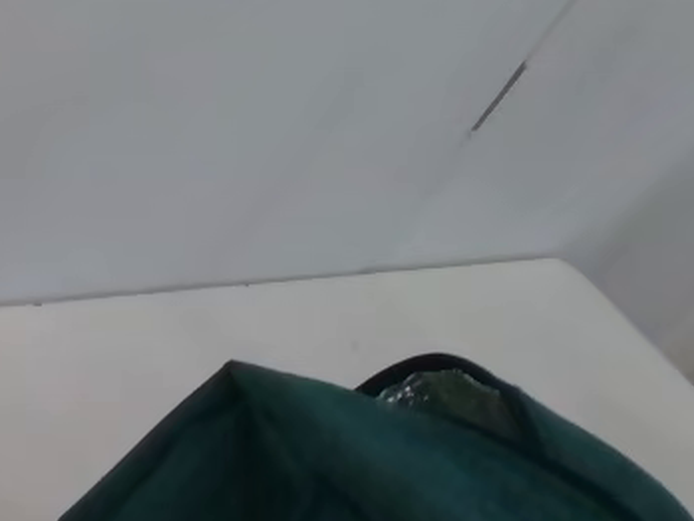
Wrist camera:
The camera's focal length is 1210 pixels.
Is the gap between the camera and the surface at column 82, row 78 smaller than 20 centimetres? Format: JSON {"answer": false}
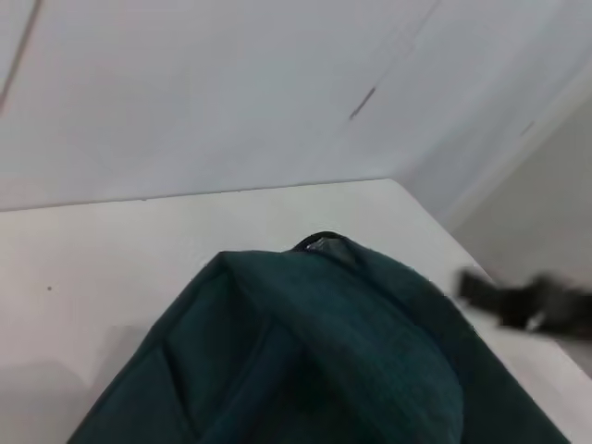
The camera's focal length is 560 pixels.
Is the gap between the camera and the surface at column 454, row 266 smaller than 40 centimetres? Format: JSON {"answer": false}
